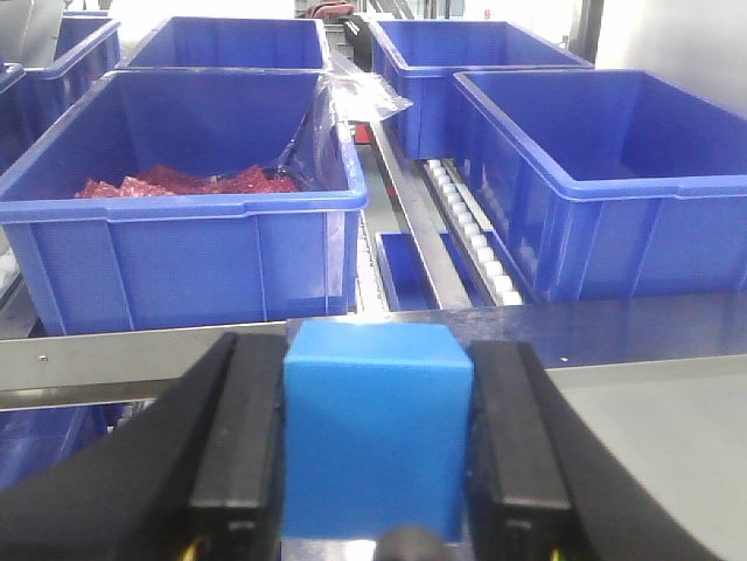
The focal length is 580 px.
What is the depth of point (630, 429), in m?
0.44
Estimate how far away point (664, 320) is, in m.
0.60
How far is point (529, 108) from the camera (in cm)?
98.6
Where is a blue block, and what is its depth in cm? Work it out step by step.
Position in the image: (376, 456)
Edge pixels: (376, 538), (379, 322)
Span in pixels = √((379 − 376)² + (538 − 322)²) = 216 px
Physical span ≈ 4.2 cm
Depth = focal length × physical span / span in pixels = 580 × 4.2 / 216 = 11.3 cm
